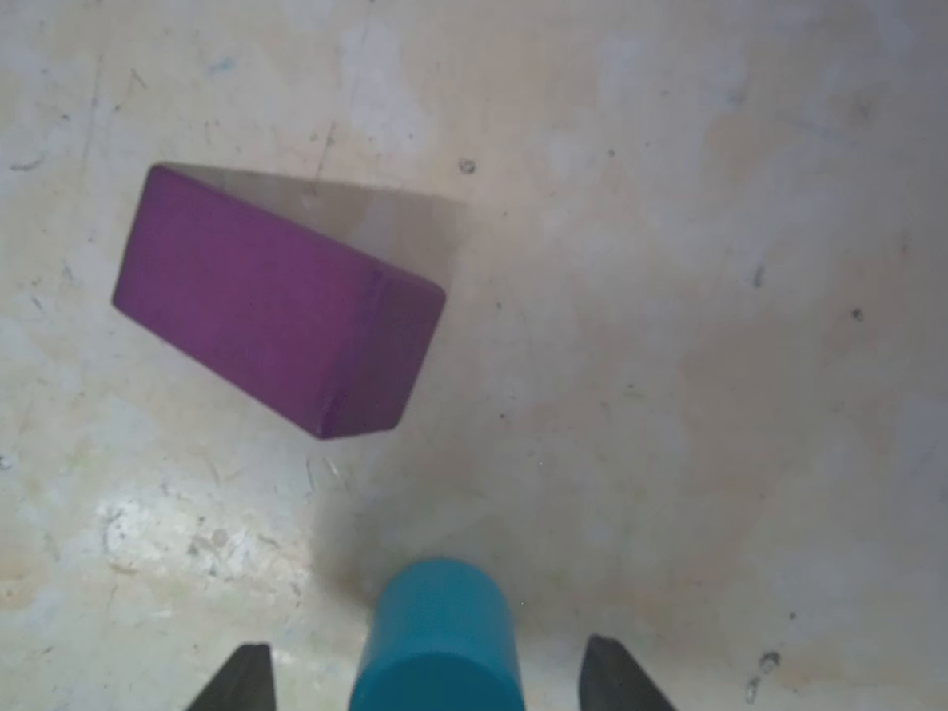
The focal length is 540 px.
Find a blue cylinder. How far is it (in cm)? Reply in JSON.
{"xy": [435, 709], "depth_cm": 8.7}
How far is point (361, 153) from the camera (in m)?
0.106
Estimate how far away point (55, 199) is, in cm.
11.0
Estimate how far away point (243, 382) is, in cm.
9.6
